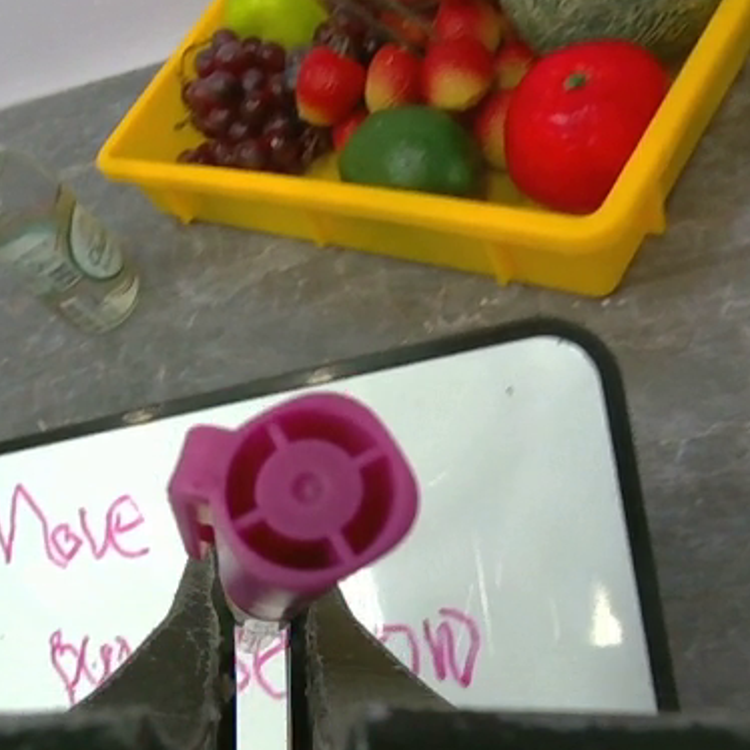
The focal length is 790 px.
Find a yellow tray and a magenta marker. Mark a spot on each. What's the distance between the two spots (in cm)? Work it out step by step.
Yellow tray: at (510, 239), depth ≈ 34.9 cm
Magenta marker: at (301, 496), depth ≈ 5.9 cm
Offset across the image ≈ 14.7 cm
Depth offset = 34.9 - 5.9 = 29.0 cm
Total distance = √(offset across the image² + depth offset²) = √(14.7² + 29.0²) = 32.5 cm
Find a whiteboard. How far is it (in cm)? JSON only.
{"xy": [37, 546], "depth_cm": 29.9}
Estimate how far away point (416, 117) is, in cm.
40.1
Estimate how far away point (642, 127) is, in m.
0.345
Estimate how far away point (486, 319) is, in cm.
40.2
